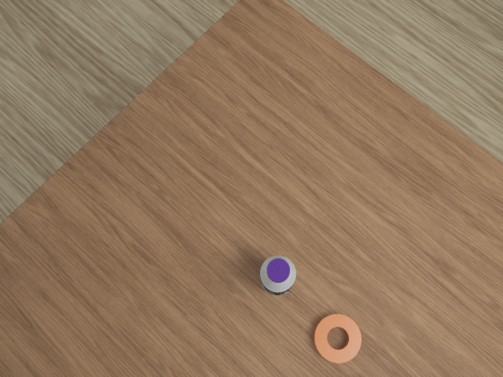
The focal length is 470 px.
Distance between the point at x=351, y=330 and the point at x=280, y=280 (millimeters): 168
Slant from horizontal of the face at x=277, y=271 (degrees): 0
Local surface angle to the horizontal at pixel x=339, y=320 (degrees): 0
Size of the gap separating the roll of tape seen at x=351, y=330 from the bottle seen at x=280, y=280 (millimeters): 64
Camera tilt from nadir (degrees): 16
